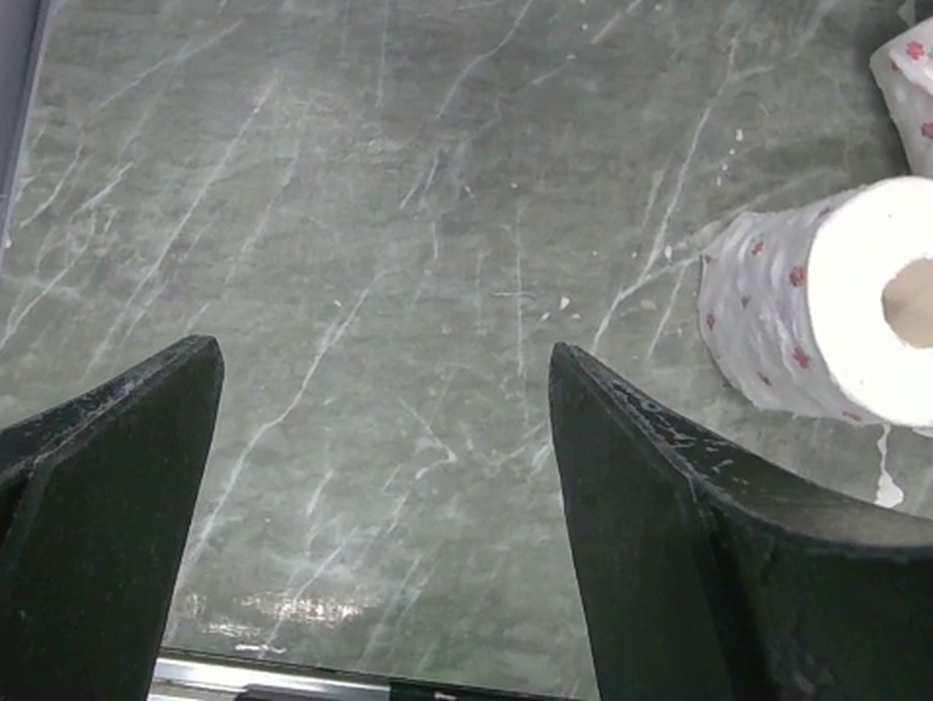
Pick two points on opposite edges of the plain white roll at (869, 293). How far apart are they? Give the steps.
Real size ≈ 10.0 cm
Opposite edges: (869, 186), (869, 420)
Size in pixels = 420 - 186 = 234 px
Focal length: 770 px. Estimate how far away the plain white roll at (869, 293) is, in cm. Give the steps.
Depth = focal length × real size / size in pixels = 770 × 10.0 / 234 = 32.9 cm
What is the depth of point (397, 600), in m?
0.407
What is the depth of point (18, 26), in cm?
43.3
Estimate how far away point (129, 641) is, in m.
0.099
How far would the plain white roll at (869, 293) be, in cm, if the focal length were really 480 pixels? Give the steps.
Depth = focal length × real size / size in pixels = 480 × 10.0 / 234 = 20.5 cm
